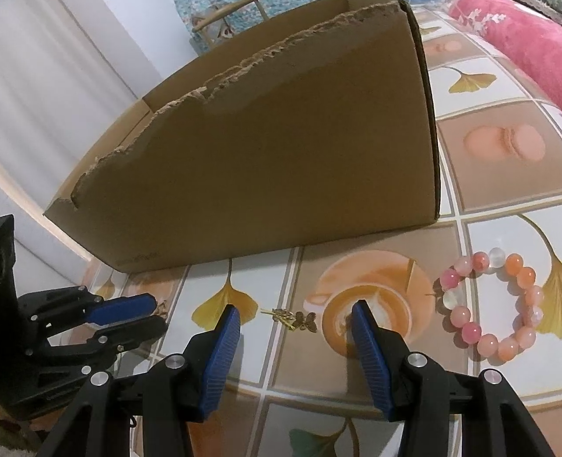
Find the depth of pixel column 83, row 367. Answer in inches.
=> 4.4 inches
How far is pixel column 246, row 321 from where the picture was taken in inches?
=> 5.9 inches
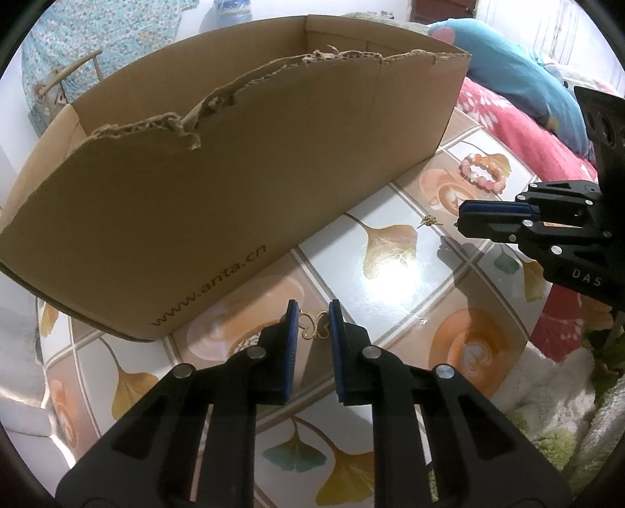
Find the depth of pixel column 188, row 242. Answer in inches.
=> 3.2 inches
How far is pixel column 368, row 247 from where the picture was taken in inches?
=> 5.9 inches
